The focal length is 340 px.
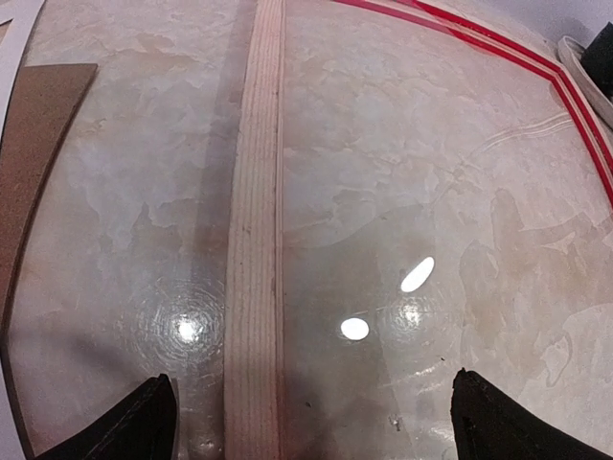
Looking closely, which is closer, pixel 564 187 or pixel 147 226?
pixel 147 226

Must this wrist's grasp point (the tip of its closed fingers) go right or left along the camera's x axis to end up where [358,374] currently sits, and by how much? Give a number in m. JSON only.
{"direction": "right", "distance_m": 0.018}

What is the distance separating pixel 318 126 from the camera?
162 millimetres

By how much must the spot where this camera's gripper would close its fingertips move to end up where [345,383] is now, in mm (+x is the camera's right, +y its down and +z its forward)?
(13, 6, 21)

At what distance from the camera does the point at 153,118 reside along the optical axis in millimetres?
143

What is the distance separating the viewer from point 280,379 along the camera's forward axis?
0.111 metres

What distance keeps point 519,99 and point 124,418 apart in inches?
12.75

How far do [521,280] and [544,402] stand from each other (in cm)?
6.8

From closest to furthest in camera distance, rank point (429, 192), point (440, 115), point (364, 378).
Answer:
point (364, 378), point (429, 192), point (440, 115)

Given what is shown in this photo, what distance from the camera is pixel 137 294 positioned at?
11.1 centimetres

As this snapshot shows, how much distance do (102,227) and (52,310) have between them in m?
0.039

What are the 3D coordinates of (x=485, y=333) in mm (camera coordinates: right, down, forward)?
(82, 48, 137)

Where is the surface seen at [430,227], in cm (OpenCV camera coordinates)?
(5.8, -0.1, 15.3)

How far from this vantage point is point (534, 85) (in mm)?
260

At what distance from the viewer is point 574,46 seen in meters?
0.345

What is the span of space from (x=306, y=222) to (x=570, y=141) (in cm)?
27.0

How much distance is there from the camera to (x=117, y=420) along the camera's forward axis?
0.213 ft

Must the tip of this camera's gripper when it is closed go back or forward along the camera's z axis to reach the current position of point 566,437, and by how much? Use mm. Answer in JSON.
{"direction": "back", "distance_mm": 45}

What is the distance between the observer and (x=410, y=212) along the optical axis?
154 millimetres

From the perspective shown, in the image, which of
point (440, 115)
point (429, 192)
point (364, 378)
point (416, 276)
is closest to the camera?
point (364, 378)

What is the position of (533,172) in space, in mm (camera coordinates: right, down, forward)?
(156, -40, 196)

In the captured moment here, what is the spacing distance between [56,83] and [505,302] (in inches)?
10.17

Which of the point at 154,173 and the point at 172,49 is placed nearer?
the point at 154,173

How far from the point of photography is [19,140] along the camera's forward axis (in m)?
0.117

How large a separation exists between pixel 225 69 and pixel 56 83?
9.6 cm

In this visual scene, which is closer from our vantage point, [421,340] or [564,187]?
[421,340]

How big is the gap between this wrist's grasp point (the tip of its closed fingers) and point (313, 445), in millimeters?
27
